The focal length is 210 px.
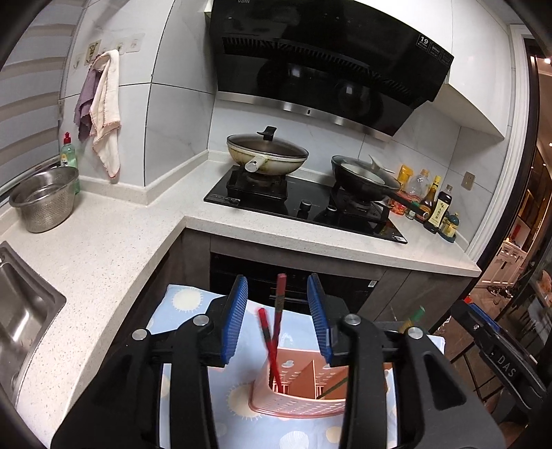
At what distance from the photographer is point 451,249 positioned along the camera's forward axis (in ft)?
2.61

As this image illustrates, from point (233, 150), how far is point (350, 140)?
63.3 centimetres

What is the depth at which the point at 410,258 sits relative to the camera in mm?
630

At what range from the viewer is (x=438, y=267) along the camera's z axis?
2.105 feet

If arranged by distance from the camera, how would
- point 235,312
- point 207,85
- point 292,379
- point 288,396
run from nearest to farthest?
point 235,312
point 288,396
point 292,379
point 207,85

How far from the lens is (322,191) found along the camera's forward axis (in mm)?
967

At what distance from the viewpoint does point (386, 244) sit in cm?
68.0

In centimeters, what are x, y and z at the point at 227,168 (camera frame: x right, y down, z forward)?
(-23.7, -26.6, 97.8)

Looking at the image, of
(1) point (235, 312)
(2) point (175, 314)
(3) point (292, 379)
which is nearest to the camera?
(1) point (235, 312)

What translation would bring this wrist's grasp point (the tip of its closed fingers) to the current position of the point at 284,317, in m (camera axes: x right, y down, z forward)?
(0.017, 0.152, 0.265)

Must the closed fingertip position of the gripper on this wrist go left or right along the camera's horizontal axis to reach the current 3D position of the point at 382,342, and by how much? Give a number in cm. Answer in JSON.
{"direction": "right", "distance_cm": 4.2}

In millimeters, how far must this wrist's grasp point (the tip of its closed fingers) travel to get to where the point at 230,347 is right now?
61

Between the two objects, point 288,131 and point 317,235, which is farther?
point 288,131

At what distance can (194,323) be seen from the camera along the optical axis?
7.4 centimetres

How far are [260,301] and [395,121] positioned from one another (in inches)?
39.33

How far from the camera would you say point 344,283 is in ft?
2.28

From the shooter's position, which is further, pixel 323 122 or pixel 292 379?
pixel 323 122

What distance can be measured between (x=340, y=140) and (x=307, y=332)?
3.069ft

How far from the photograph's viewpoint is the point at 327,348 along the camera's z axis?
0.07 metres

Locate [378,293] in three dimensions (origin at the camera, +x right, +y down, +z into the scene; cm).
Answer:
(39.7, 26.9, 72.4)

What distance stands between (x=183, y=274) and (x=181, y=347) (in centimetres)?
68.5

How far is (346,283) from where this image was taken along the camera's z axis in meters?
0.69

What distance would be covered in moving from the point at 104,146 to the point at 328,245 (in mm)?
735

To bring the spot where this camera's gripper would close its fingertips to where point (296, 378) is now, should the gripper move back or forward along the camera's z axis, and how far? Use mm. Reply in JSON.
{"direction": "forward", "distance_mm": 124}

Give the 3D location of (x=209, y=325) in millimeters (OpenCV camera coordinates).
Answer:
(-27, 40, 75)

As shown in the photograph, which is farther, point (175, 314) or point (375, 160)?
point (375, 160)

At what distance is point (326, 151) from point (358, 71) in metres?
0.47
